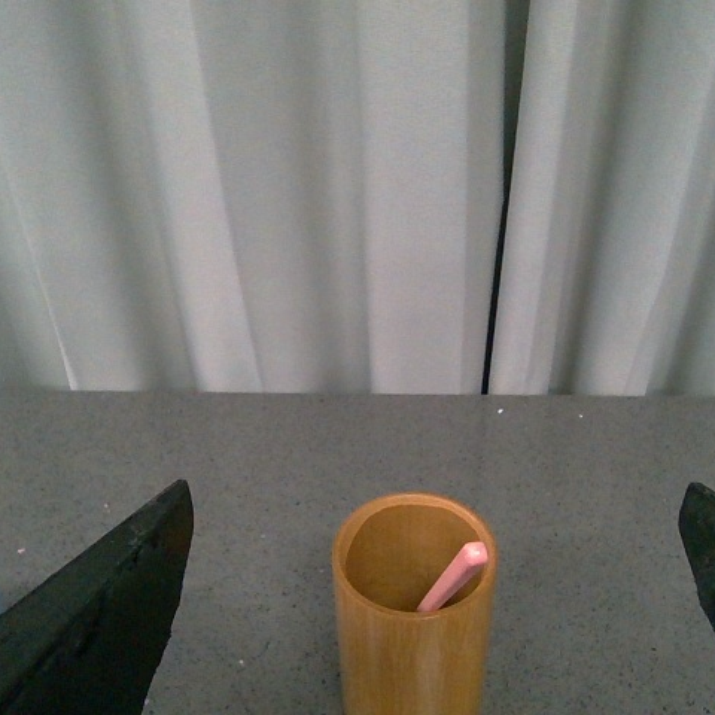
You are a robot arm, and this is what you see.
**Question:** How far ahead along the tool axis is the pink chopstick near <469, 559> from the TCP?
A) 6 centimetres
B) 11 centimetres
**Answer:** A)

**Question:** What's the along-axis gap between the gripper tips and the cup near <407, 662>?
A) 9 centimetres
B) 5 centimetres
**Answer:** A)

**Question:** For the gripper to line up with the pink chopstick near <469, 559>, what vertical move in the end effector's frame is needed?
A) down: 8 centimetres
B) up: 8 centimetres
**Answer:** A)

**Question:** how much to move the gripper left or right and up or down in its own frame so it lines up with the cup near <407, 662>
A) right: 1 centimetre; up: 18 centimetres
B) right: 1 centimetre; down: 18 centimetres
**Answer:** B)

